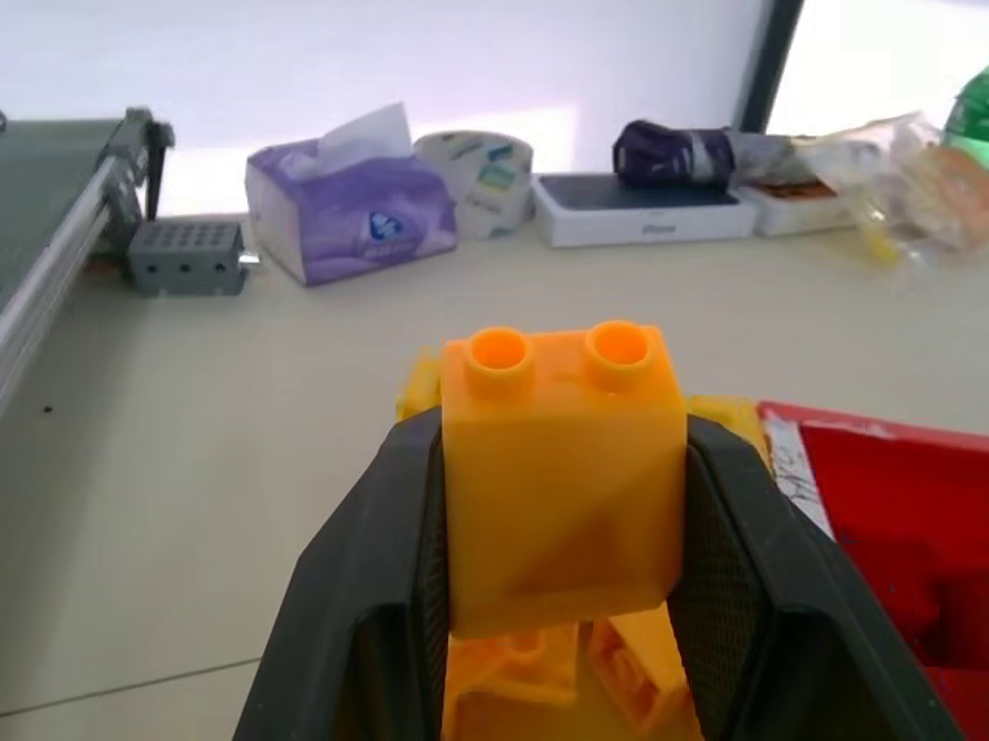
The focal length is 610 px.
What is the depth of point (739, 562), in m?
0.064
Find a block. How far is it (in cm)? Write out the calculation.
Position in the image: (558, 462)
Endpoints: (560, 332), (574, 619)
Size in pixels = sqrt((574 - 560)^2 + (619 - 332)^2) = 287 px
Real size: about 3.9 cm
Distance from the camera = focal length * real size / size in pixels = 610 * 3.9 / 287 = 8.3 cm
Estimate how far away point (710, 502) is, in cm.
7.2
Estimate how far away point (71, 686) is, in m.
0.188
